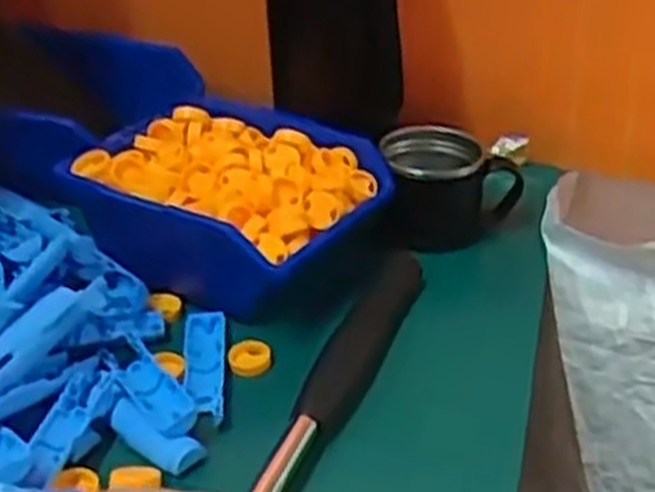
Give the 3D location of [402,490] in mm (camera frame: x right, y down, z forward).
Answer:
(46, 149, 601)

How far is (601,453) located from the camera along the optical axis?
554 millimetres

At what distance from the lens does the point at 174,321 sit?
0.51m

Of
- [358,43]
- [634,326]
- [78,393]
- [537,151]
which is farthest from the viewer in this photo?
[537,151]

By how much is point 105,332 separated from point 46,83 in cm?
24.4

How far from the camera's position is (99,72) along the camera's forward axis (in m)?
0.67

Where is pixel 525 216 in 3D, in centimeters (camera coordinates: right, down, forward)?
(11.9, -1.8, 58.6)

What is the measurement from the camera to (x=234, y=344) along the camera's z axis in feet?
1.62

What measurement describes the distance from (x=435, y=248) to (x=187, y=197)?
14.3 cm

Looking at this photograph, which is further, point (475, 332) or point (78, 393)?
point (475, 332)

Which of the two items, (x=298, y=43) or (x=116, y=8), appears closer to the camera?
(x=298, y=43)

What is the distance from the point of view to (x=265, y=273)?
471 mm

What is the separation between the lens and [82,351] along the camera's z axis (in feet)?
1.57

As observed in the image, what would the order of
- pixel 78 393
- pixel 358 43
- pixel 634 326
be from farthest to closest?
pixel 358 43 → pixel 634 326 → pixel 78 393

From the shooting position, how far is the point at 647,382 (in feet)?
1.69

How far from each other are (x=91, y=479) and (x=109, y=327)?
0.316ft

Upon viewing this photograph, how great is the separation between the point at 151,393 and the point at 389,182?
168 mm

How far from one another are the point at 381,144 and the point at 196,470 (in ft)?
0.73

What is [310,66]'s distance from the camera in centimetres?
59.5

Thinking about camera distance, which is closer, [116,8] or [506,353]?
[506,353]

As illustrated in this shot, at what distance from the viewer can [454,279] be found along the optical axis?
577 mm

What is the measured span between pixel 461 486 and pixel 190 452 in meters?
0.24

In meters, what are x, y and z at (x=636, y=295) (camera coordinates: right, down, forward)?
(0.163, 0.026, 0.507)
